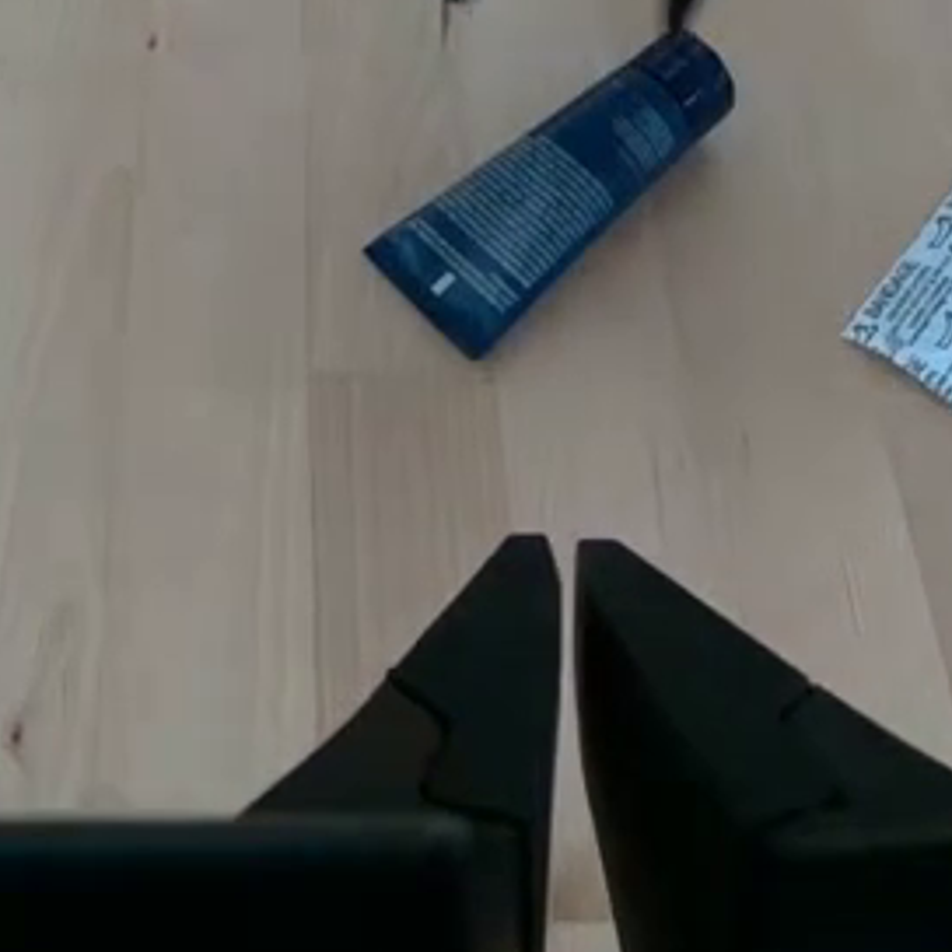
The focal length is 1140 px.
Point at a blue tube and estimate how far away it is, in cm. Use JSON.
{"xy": [498, 232], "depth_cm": 29.1}
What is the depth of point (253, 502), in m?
0.270
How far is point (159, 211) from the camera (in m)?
0.308
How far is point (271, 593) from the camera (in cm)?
25.9
